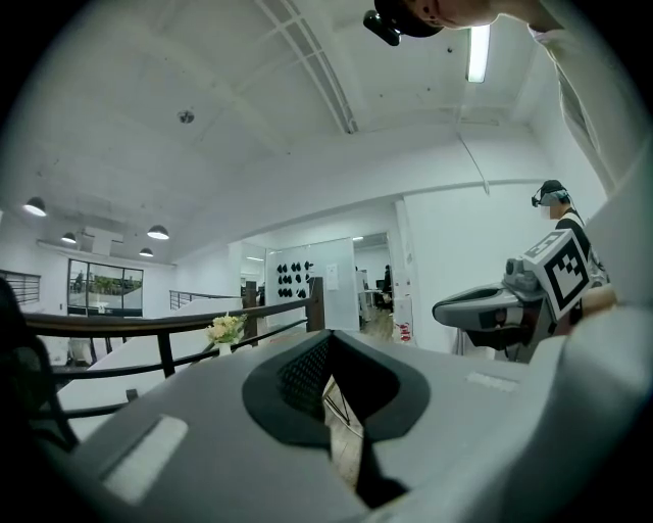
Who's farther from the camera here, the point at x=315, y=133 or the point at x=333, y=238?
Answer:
The point at x=333, y=238 is the more distant one.
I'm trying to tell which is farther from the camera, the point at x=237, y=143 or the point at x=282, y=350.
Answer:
It's the point at x=237, y=143.
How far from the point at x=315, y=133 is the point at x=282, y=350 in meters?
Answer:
approx 3.01 metres
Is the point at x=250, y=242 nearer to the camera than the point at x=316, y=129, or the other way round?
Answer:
The point at x=316, y=129, I think.
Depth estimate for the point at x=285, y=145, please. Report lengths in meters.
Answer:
2.37 metres from the camera.
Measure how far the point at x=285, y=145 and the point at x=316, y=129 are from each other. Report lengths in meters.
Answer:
Close to 0.66 metres.
